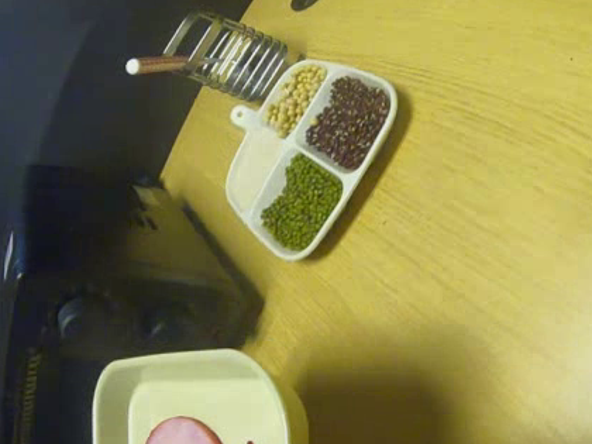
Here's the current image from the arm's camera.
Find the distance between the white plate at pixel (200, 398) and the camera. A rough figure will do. 0.18 m
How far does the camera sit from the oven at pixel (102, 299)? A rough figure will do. 0.27 m
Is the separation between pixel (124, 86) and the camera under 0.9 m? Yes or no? Yes
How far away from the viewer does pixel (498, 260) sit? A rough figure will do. 0.21 m
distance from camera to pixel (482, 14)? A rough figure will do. 0.25 m
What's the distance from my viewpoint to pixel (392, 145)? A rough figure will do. 0.28 m
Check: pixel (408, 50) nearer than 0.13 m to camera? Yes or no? No
